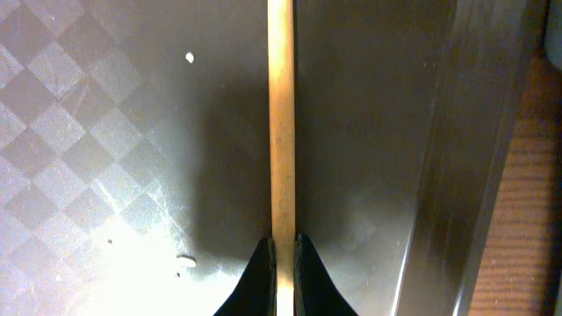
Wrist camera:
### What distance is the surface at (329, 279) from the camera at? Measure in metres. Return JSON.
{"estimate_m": 0.066}

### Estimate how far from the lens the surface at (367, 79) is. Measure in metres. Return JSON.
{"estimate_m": 0.088}

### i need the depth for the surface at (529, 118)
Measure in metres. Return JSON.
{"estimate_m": 0.092}

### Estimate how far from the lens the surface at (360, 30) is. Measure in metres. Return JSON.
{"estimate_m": 0.085}

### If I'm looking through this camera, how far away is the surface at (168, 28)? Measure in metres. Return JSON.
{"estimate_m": 0.082}

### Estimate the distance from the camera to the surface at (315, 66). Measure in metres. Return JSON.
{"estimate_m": 0.085}

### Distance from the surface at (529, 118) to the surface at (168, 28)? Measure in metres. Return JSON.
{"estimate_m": 0.117}

